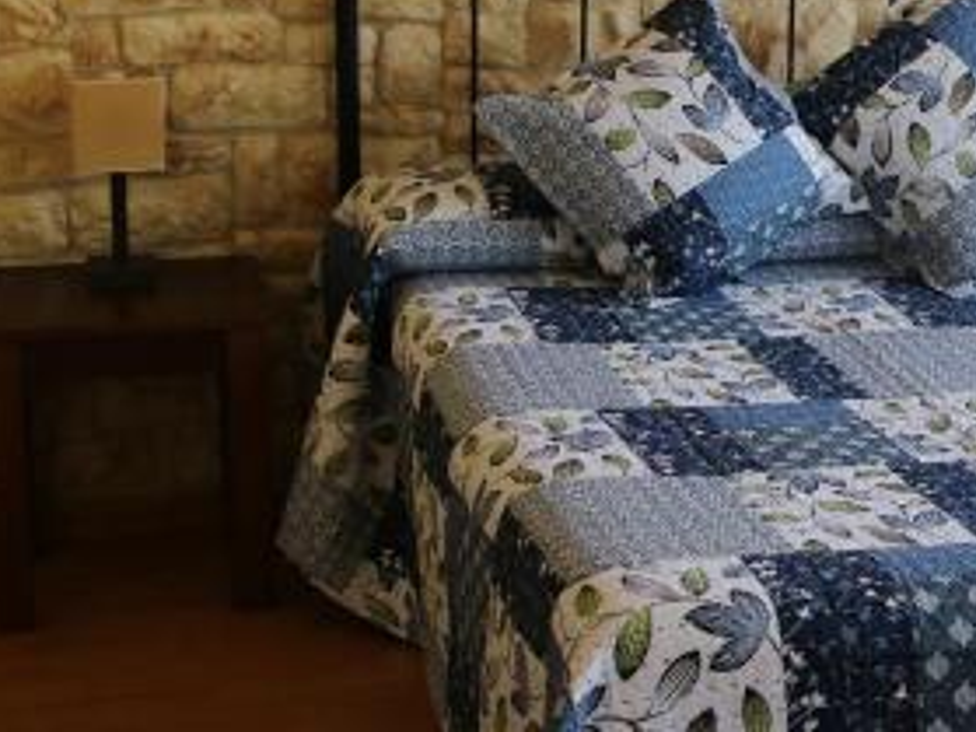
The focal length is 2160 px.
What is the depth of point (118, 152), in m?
3.881
